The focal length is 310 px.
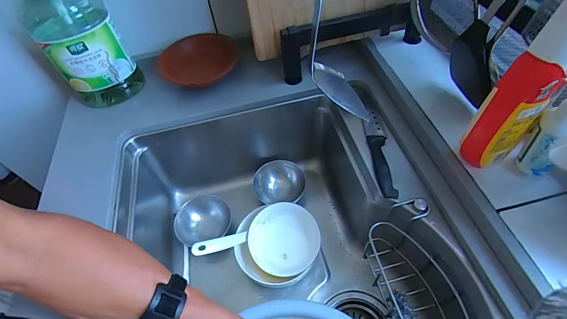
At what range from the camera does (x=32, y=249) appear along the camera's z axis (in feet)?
0.908

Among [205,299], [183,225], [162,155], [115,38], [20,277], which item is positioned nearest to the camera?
[20,277]

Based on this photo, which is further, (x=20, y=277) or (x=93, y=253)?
(x=93, y=253)

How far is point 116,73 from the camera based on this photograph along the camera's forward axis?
562 millimetres

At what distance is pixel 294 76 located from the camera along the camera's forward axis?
590mm

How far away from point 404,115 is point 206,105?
1.219 feet

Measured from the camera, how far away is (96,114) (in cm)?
65.4

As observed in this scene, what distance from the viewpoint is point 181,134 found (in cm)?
71.4

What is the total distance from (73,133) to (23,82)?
0.146m

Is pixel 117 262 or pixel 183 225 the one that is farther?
pixel 183 225

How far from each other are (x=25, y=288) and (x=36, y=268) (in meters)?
0.029

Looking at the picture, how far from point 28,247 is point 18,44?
50.3cm

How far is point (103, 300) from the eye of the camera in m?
0.304

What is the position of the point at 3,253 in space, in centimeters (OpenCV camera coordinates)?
(-22.9, 7.7, 25.5)

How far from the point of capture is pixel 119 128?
66.1cm

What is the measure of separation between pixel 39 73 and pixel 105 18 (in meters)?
0.235

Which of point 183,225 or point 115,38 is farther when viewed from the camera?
point 183,225

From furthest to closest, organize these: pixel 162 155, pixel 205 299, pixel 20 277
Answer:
pixel 162 155 → pixel 205 299 → pixel 20 277

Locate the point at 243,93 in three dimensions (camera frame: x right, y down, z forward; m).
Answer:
(-0.077, -0.126, 0.592)

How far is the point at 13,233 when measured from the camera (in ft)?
0.870

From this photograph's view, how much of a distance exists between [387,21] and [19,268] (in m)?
0.594

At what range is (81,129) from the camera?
0.650m

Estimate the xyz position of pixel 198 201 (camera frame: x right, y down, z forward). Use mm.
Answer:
(-178, 86, 646)
